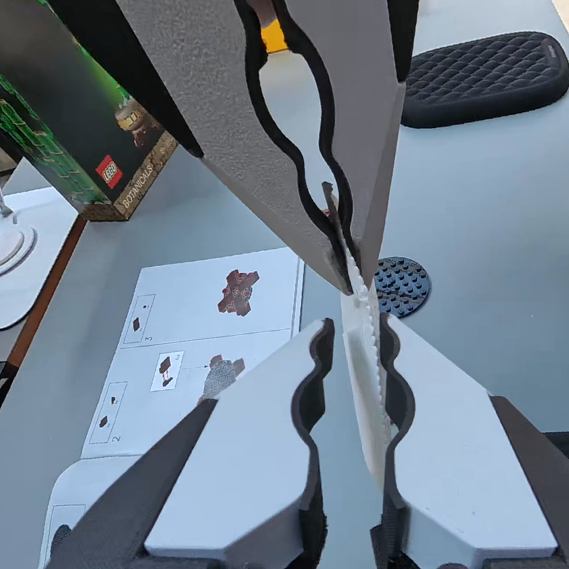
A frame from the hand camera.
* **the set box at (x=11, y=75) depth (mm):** 418
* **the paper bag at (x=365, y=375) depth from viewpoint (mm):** 143
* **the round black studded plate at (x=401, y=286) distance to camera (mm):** 327
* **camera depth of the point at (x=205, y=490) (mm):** 72
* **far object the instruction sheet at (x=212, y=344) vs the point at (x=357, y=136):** instruction sheet at (x=212, y=344)
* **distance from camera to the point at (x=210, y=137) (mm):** 122
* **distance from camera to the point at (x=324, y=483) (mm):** 250
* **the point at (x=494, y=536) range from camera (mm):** 54
